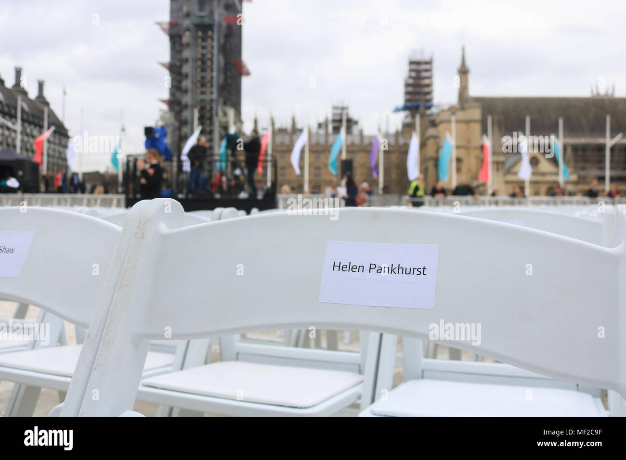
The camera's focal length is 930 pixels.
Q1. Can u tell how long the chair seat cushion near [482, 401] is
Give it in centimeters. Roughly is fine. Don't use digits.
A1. Thirty-four centimetres

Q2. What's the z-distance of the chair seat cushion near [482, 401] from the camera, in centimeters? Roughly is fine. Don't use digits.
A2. One hundred forty-three centimetres

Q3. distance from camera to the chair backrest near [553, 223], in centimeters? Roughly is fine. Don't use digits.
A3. One hundred fifty-five centimetres

